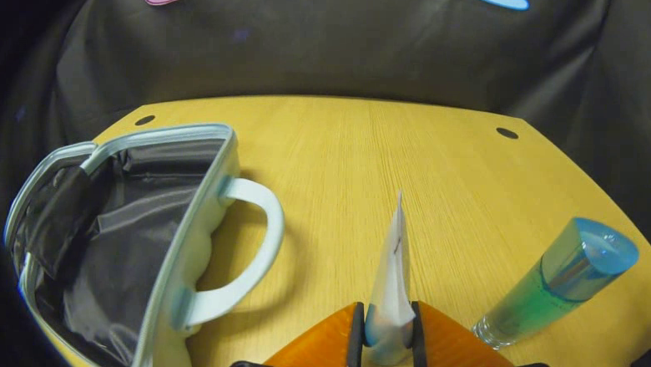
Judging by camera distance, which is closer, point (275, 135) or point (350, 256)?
point (350, 256)

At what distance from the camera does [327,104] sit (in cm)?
54.5

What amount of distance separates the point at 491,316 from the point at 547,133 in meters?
0.652

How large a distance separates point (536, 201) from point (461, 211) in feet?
0.431

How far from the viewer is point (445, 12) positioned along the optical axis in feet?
1.366

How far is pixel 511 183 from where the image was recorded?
1.026ft

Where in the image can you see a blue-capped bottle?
(561, 280)

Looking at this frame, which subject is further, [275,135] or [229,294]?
[275,135]

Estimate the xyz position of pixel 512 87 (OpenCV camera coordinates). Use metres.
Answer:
(0.441, -0.284, 0.499)

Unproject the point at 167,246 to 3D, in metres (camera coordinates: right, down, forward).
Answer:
(-0.163, 0.065, 0.227)

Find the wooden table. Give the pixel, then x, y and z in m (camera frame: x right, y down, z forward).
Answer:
[444, 165], at (0.166, -0.030, 0.349)

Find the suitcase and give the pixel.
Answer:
(134, 258)

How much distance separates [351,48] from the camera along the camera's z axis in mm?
506

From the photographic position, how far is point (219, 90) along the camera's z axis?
0.604 metres

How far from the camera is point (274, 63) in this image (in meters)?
0.546

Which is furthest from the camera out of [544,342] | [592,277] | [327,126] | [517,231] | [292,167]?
[327,126]

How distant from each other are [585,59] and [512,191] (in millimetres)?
567

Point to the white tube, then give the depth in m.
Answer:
[391,284], 0.102 m

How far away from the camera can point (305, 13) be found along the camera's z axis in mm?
454

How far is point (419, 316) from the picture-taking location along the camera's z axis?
109 mm

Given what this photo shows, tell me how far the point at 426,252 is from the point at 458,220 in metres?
0.069
